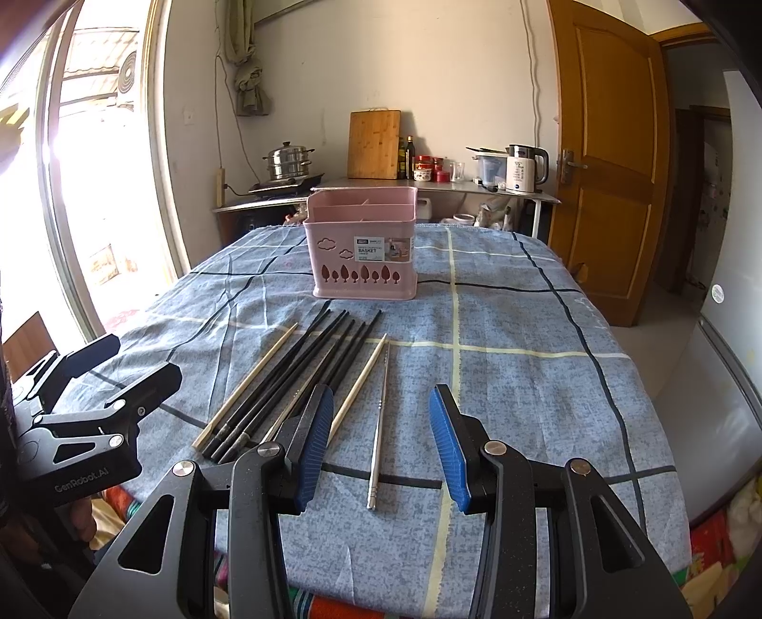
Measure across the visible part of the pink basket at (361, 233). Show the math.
Physical size ≈ 14.0 cm
Edge pixels: (308, 243), (413, 243)
Size in the image = 413 - 308 = 105 px
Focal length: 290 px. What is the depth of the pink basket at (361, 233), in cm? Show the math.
Distance = focal length * physical size / size in the image = 290 * 14.0 / 105 = 38.7 cm
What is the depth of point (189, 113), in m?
1.040
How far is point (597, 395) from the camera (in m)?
0.223
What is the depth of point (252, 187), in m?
1.402
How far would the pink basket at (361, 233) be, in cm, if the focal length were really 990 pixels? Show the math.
Distance = focal length * physical size / size in the image = 990 * 14.0 / 105 = 132.0 cm
